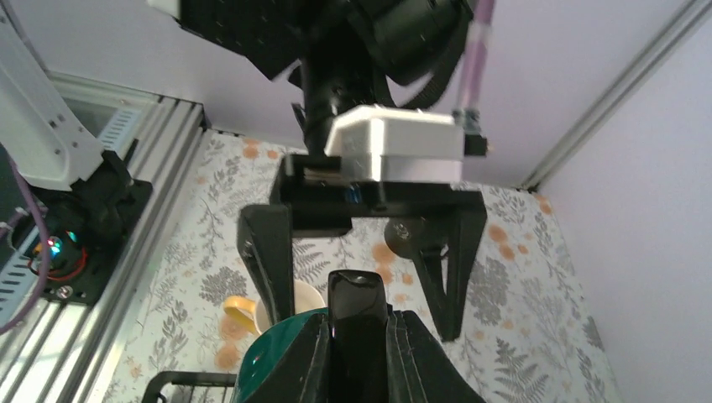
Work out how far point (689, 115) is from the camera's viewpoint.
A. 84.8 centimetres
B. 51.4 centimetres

B

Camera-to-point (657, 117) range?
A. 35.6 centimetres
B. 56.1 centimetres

B

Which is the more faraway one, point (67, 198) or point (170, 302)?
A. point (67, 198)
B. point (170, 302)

B

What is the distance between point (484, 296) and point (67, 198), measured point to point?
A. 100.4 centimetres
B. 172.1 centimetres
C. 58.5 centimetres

C

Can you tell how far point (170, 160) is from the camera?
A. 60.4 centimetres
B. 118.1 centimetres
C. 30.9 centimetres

A

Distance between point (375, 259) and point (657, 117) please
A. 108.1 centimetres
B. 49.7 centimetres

B

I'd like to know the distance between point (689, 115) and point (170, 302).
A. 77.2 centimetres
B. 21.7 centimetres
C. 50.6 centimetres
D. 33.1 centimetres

A

